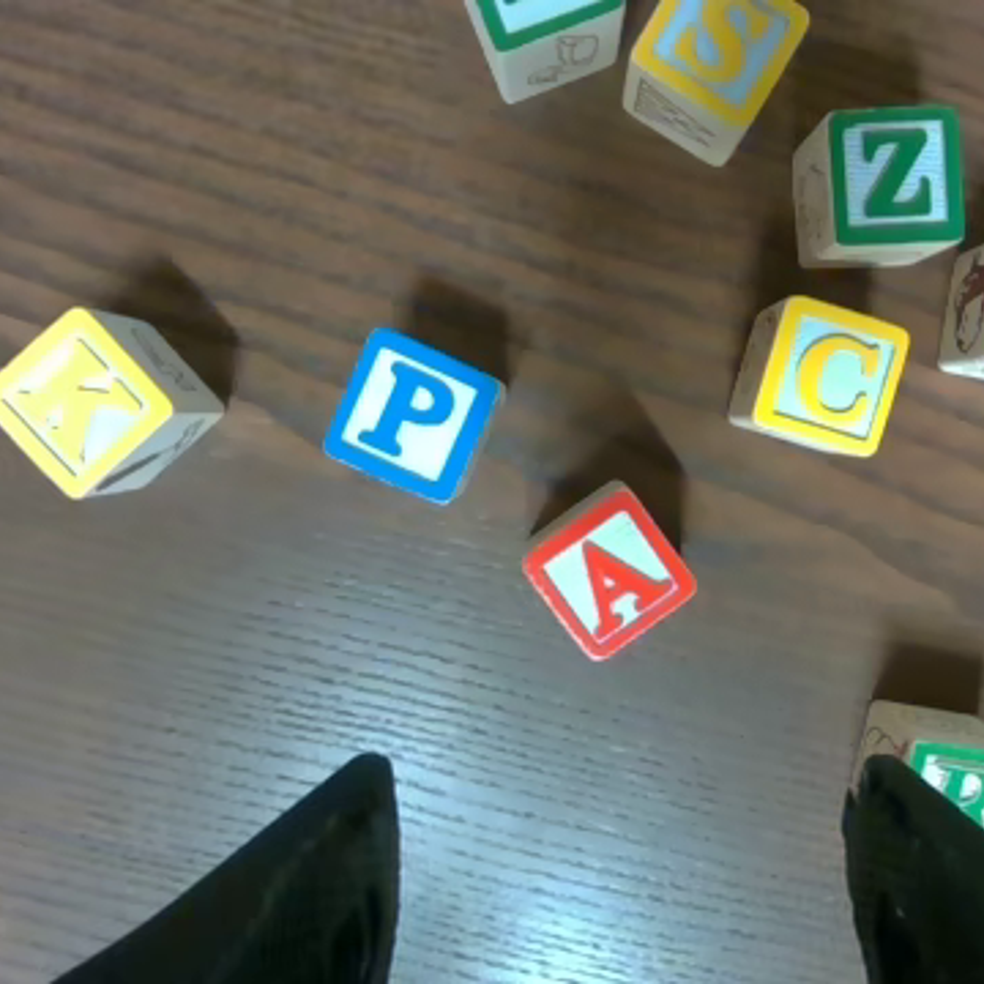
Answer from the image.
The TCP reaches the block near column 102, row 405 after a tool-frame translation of 11 cm left, 1 cm up and 11 cm forward.
